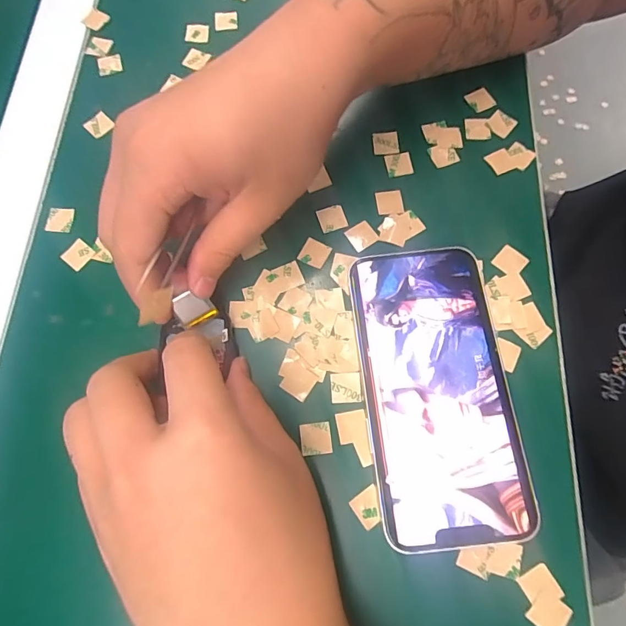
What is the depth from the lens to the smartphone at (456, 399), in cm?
21.7
